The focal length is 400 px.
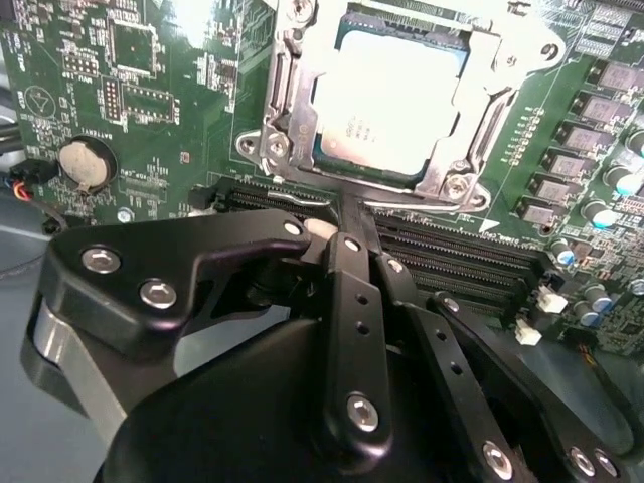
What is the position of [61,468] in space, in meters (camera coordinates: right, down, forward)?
(-0.074, 0.065, 0.112)

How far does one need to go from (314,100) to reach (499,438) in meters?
0.115

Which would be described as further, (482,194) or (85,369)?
(482,194)

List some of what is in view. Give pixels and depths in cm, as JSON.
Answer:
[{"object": "cpu", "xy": [388, 107], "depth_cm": 13.7}]

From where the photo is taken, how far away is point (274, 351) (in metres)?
0.076

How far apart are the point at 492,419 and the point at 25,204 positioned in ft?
0.741

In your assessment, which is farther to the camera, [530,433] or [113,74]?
[113,74]

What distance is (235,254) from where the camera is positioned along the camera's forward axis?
9.2 centimetres

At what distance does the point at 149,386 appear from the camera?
0.065 metres

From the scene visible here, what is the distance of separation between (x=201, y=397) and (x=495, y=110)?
130 millimetres

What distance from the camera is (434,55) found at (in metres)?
0.128

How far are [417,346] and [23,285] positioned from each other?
0.527ft

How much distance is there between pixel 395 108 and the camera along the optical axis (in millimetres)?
137

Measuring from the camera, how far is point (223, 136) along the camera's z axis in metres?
0.158

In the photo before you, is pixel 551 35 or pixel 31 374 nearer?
pixel 31 374

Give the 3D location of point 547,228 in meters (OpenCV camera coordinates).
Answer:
(0.095, -0.004, 0.165)

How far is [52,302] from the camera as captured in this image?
6.7 centimetres

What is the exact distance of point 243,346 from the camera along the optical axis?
0.075 m
